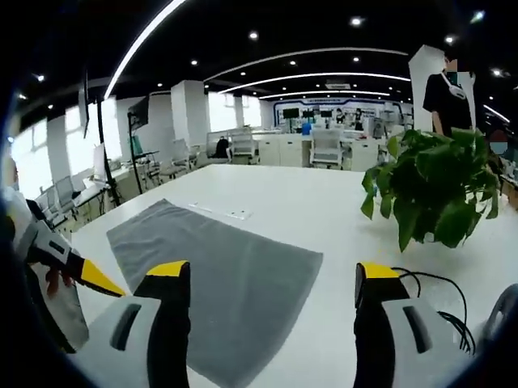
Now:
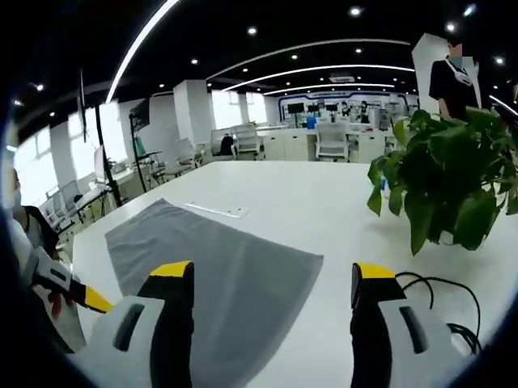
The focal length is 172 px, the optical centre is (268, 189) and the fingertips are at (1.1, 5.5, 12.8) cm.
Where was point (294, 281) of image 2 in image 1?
[299, 276]
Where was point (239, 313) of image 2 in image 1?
[252, 305]
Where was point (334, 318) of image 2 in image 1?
[335, 314]
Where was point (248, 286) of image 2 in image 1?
[258, 281]
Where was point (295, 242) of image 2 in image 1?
[297, 241]
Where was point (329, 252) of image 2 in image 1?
[329, 250]
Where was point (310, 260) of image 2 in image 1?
[312, 258]
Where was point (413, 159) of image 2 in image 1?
[402, 172]
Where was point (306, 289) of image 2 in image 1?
[308, 285]
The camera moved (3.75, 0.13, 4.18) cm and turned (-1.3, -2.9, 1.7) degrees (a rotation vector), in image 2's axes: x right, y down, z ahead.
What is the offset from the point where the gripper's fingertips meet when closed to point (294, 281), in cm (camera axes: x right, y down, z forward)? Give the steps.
In image 1: (299, 276)
Lens distortion: too large to triangulate
Depth ≈ 27.1 cm
Right of the camera ≈ 4.5 cm
Down from the camera ≈ 16.5 cm
Offset = (right, down, depth) - fingertips = (4.5, 16.5, 27.1) - (1.1, 5.5, 12.8) = (3.4, 11.0, 14.3) cm
Between the fingers? no
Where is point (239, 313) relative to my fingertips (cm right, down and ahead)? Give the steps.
In image 1: (252, 305)
Lens distortion: too large to triangulate
Depth ≈ 21.9 cm
Right of the camera ≈ -4.6 cm
Down from the camera ≈ 19.9 cm
Offset = (right, down, depth) - fingertips = (-4.6, 19.9, 21.9) - (1.1, 5.5, 12.8) = (-5.7, 14.4, 9.1) cm
Between the fingers? no
